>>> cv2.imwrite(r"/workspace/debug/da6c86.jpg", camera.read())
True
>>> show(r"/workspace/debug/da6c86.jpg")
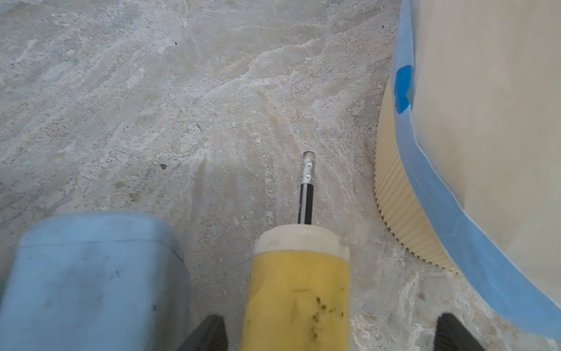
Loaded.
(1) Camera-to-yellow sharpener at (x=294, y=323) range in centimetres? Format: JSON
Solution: {"result_cm": 13.0}
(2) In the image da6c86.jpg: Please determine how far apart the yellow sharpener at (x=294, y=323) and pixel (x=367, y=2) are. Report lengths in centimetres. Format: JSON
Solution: {"result_cm": 34.1}
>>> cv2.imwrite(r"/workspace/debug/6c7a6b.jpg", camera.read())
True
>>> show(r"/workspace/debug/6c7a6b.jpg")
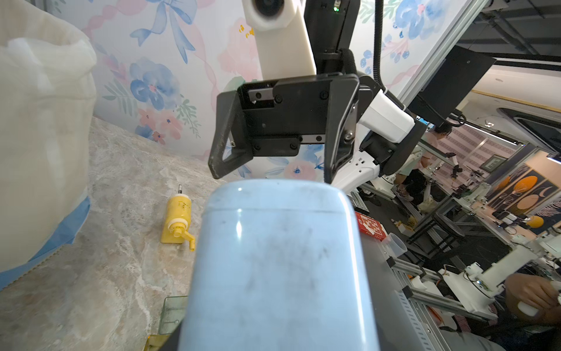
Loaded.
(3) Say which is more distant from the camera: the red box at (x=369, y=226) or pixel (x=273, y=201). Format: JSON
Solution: {"result": "red box at (x=369, y=226)"}
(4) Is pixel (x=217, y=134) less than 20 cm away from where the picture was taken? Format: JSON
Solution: {"result": true}
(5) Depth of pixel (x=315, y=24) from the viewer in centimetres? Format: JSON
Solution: {"result_cm": 20.6}
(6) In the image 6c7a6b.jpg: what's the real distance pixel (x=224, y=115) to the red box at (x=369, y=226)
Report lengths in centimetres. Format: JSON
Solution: {"result_cm": 82.8}
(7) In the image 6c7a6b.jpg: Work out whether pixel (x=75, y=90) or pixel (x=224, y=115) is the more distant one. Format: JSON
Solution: {"result": "pixel (x=75, y=90)"}
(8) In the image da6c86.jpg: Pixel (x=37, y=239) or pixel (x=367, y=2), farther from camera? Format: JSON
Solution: {"result": "pixel (x=367, y=2)"}
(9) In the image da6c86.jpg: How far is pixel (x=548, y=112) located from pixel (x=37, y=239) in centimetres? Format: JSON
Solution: {"result_cm": 19.0}
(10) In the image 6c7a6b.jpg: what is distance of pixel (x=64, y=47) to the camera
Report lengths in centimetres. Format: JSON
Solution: {"result_cm": 19.1}
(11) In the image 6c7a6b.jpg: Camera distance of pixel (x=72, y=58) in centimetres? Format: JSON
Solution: {"result_cm": 19.2}
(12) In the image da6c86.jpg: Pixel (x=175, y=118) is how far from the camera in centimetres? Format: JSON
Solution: {"result_cm": 26.3}
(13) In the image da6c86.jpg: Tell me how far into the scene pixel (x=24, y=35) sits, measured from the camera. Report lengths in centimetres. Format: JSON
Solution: {"result_cm": 28.6}
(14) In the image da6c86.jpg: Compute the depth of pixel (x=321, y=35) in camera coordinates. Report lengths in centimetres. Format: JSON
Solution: {"result_cm": 31.7}
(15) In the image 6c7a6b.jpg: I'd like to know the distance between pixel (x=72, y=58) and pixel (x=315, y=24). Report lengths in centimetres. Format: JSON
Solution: {"result_cm": 24.6}
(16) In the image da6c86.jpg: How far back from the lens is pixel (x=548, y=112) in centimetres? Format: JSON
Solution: {"result_cm": 8.6}
